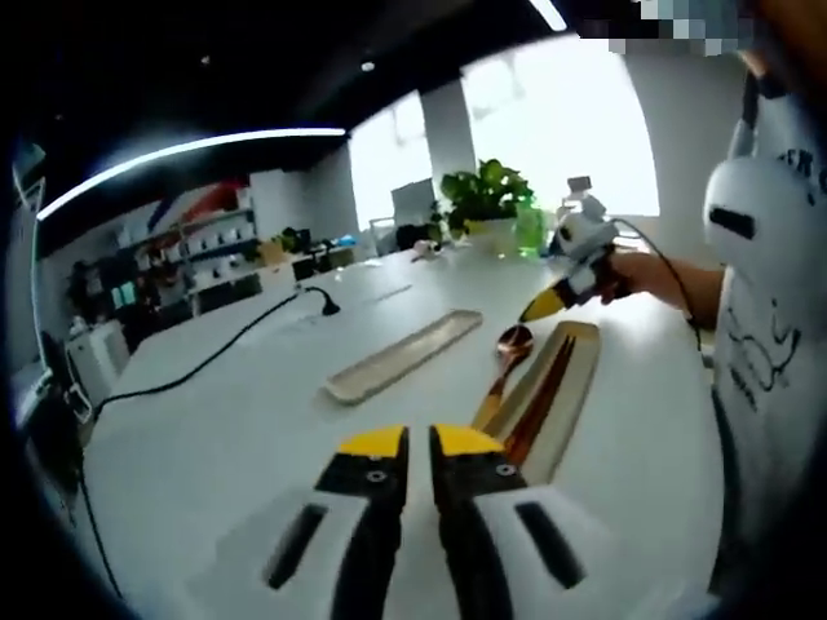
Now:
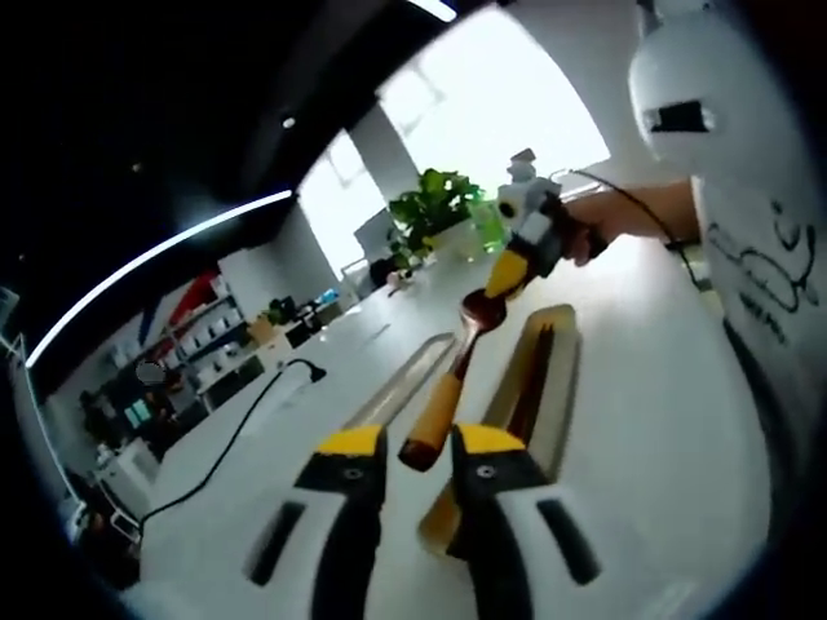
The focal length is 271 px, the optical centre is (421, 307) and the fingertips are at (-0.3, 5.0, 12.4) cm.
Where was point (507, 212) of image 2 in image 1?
[564, 235]
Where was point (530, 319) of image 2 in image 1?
[559, 327]
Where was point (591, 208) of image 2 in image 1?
[633, 265]
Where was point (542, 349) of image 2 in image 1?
[561, 359]
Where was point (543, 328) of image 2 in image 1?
[566, 339]
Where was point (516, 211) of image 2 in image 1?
[572, 237]
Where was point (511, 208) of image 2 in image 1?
[568, 233]
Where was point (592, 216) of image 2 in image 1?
[631, 272]
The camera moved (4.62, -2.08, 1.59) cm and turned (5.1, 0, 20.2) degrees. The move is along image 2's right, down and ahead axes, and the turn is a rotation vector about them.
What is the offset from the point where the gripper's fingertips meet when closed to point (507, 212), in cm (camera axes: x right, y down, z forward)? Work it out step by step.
Same point in image 1: (564, 235)
Lens distortion: too large to triangulate
Estimated depth ~ 29.4 cm
Right of the camera ~ 10.1 cm
Down from the camera ~ -11.2 cm
Offset = (right, down, depth) - fingertips = (10.1, -11.2, 29.4) - (-0.3, 5.0, 12.4) = (10.4, -16.2, 17.0) cm
Between the fingers? no
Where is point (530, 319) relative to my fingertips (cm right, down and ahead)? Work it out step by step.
Same point in image 1: (559, 327)
Lens distortion: too large to triangulate
Estimated depth ~ 25.9 cm
Right of the camera ~ 11.0 cm
Down from the camera ~ 1.2 cm
Offset = (right, down, depth) - fingertips = (11.0, 1.2, 25.9) - (-0.3, 5.0, 12.4) = (11.3, -3.8, 13.5) cm
Between the fingers? no
